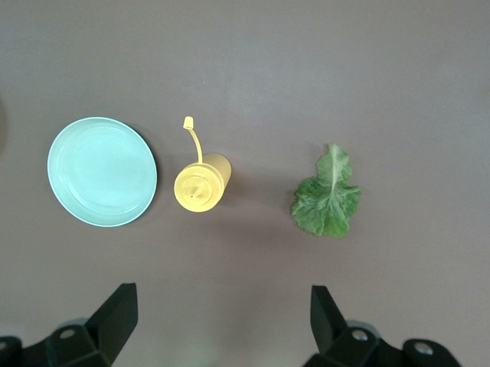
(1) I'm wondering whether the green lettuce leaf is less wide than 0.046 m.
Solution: No
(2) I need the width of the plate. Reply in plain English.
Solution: About 0.196 m, judging by the image.
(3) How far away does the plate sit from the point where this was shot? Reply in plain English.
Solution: The camera is 0.540 m from the plate.
